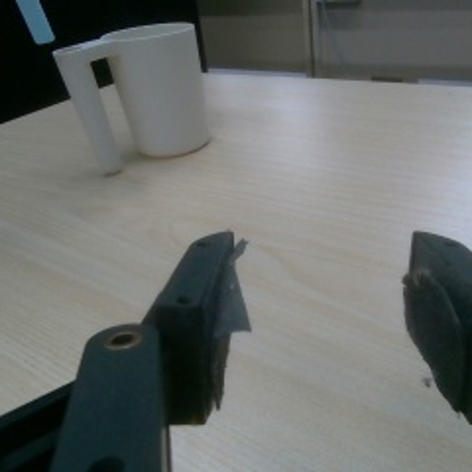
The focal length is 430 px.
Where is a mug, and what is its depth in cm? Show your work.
Position in the image: (152, 89)
Edge pixels: (120, 29), (155, 156)
Span in the image = sqrt((155 - 120)^2 + (156 - 29)^2) = 132 px
True span: about 11.1 cm
Depth = focal length * true span / span in the image = 430 * 11.1 / 132 = 36.2 cm
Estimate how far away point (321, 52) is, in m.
1.623
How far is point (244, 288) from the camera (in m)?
0.219
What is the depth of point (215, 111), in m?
0.469
